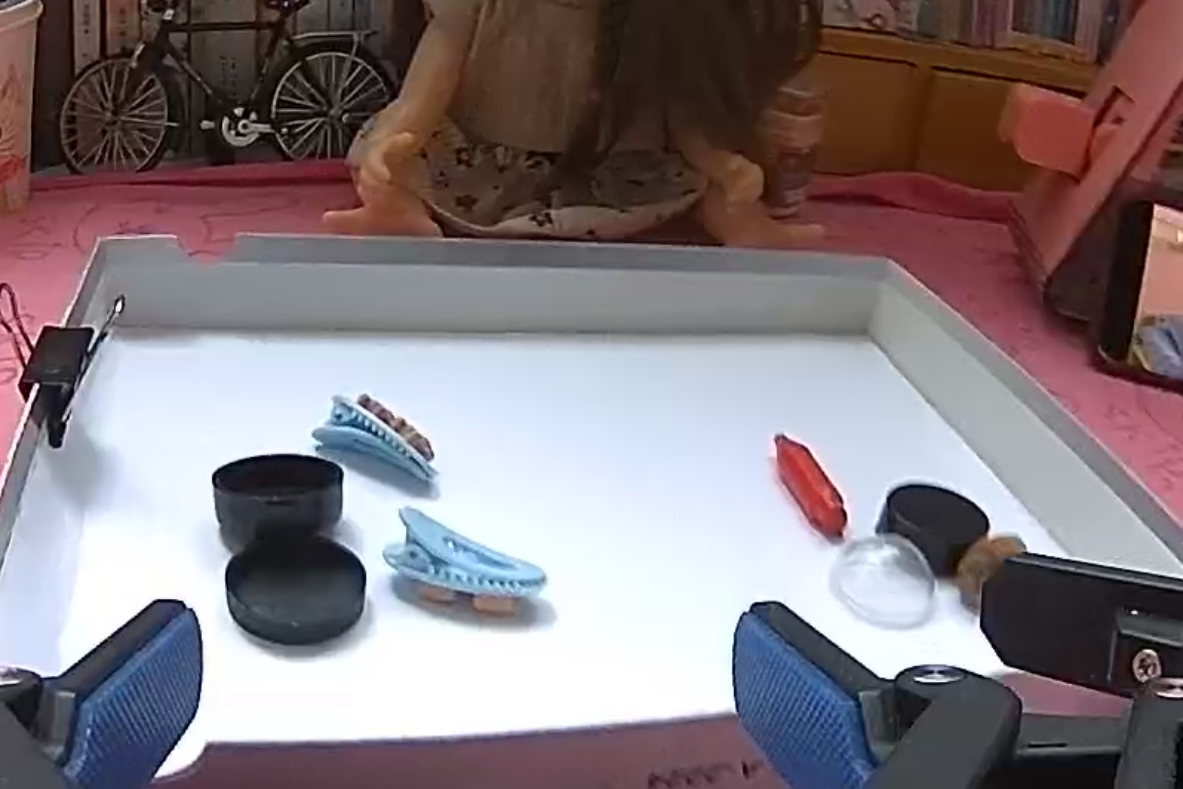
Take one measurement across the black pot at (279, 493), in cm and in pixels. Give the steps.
True size: about 3.3 cm
Edges: (216, 512), (341, 482)
Apparent size = sqrt((341 - 216)^2 + (512 - 482)^2) = 129 px
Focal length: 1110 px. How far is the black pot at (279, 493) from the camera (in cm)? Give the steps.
Depth = focal length * true size / apparent size = 1110 * 3.3 / 129 = 28.4 cm
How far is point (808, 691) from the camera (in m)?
0.113
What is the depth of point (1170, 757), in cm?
7.7
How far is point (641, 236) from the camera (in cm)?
49.9
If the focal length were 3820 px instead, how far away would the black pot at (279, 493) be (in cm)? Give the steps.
Depth = focal length * true size / apparent size = 3820 * 3.3 / 129 = 97.7 cm
